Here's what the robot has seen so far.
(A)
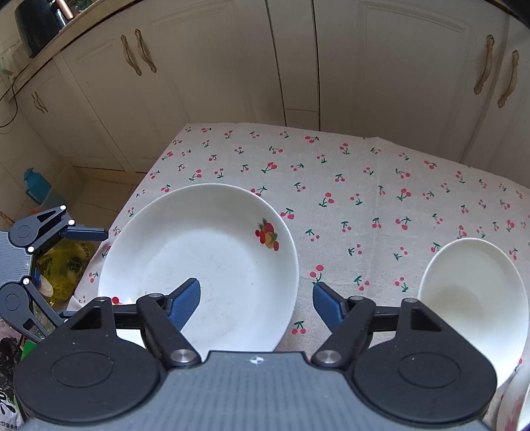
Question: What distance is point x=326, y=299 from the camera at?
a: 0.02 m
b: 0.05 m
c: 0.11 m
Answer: c

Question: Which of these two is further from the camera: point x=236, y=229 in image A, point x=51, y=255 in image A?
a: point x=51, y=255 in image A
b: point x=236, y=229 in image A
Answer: a

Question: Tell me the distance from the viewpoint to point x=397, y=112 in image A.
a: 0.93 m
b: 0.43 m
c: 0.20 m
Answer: b

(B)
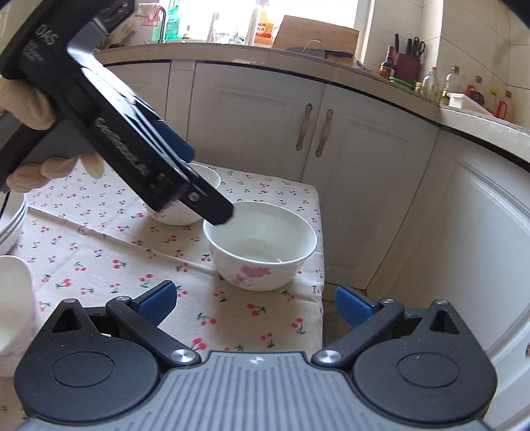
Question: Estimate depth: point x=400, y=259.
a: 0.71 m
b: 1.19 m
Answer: a

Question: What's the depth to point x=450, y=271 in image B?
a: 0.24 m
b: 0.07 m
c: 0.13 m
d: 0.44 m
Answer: d

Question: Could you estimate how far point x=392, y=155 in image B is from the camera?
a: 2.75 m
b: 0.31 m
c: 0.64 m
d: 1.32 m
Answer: c

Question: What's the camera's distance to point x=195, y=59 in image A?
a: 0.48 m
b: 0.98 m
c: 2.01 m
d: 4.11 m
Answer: a

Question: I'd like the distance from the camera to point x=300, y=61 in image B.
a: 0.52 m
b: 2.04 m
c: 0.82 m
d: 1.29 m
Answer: a

